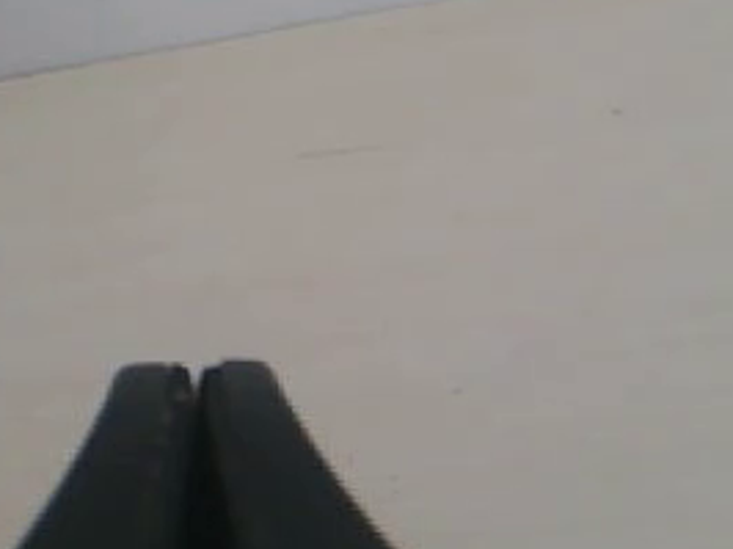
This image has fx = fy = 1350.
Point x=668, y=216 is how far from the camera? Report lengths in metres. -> Estimated at 0.480 metres.
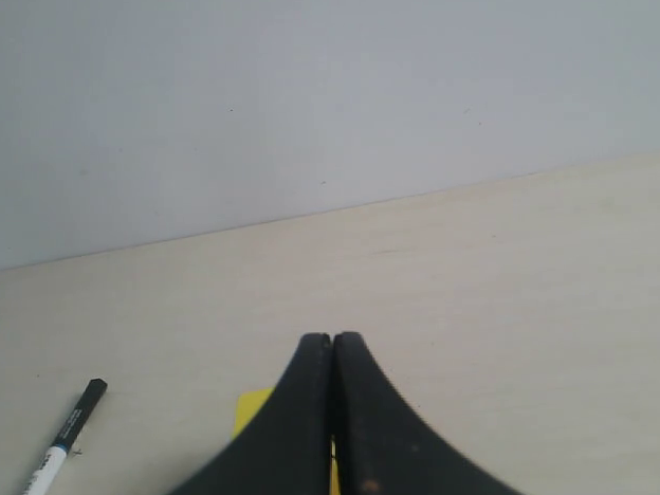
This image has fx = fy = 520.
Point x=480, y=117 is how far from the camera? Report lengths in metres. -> Estimated at 0.605 metres.
